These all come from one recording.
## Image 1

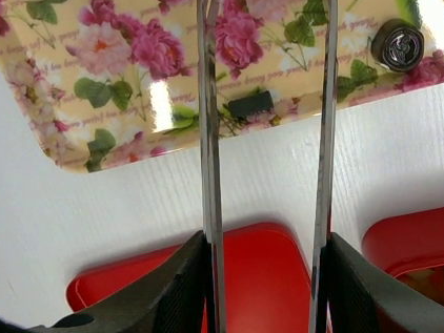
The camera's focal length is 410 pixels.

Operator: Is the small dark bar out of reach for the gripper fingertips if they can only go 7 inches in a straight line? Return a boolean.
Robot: False
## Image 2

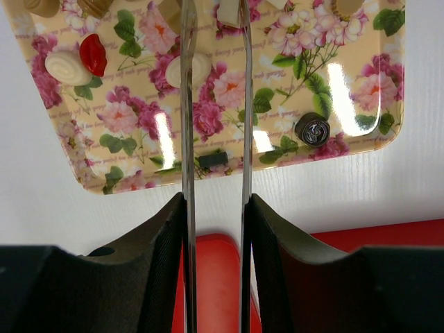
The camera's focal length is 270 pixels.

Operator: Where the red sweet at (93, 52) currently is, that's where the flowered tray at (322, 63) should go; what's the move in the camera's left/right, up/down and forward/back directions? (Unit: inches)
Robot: 7.3 left / 0.4 up / 0.2 forward
